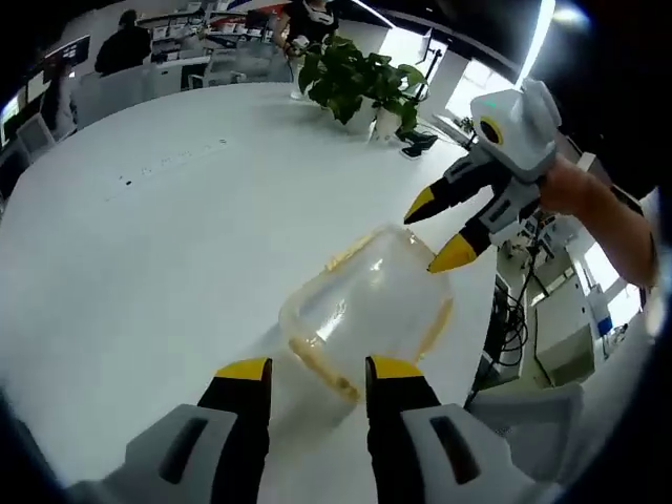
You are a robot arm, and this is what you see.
Question: Please report the distance between the lens and point (321,224). Report lengths in centimeters. Format: JSON
Answer: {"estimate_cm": 30.7}

Question: Please report the distance between the lens and point (410,280). Report lengths in centimeters. Format: JSON
Answer: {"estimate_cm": 28.8}

Question: Please report the distance between the lens and point (250,98). Report lengths in centimeters. Format: JSON
Answer: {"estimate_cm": 58.4}

Question: Please report the distance between the lens and point (517,315). Report lengths in centimeters. Format: JSON
Answer: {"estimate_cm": 42.8}

Question: Please report the distance between the lens and point (362,268). Report lengths in centimeters. Format: JSON
Answer: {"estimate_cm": 27.4}

